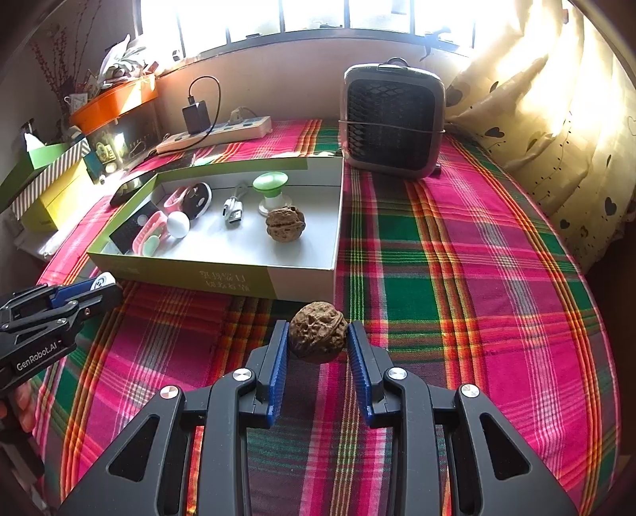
Who is nearer to the camera, the surface at (497, 128) or the surface at (174, 247)? The surface at (174, 247)
I'm wondering how far the surface at (497, 128) is from the surface at (334, 295). 492 millimetres
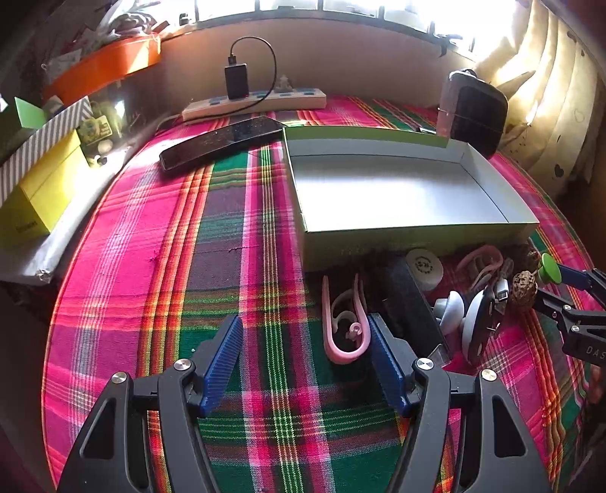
Who is nearer to the camera, the surface at (286, 417) or the surface at (102, 279)? The surface at (286, 417)
I'm wondering how far the surface at (247, 278) is from the surface at (363, 327). 75 millimetres
